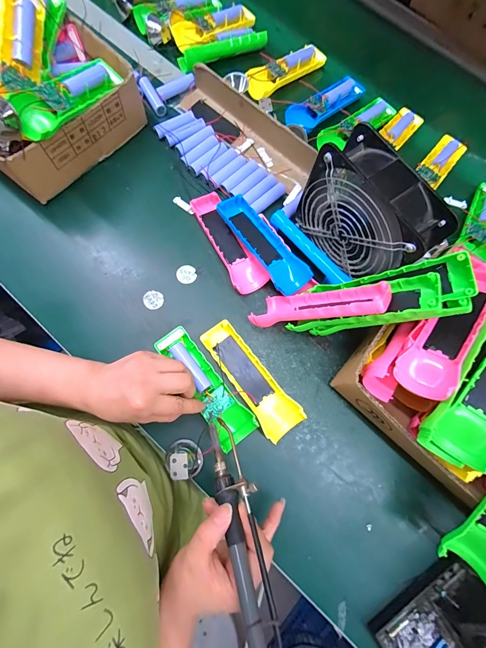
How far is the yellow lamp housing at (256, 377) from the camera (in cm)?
35.9
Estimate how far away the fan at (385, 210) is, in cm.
34.4
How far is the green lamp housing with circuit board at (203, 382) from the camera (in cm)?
34.7
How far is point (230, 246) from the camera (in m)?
0.392
